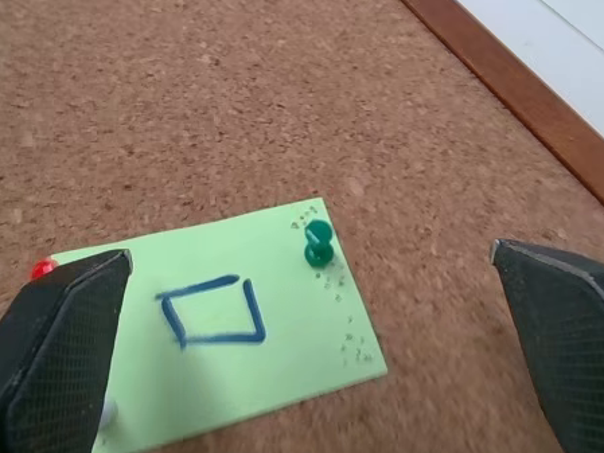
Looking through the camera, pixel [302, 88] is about 6.8 in away.
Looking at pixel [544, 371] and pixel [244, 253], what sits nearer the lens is pixel [544, 371].
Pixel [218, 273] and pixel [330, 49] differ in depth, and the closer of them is pixel [218, 273].
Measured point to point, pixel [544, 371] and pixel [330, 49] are 5.1 in apart.
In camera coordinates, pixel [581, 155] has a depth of 6.9 in.
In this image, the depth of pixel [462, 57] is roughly 7.4 in.
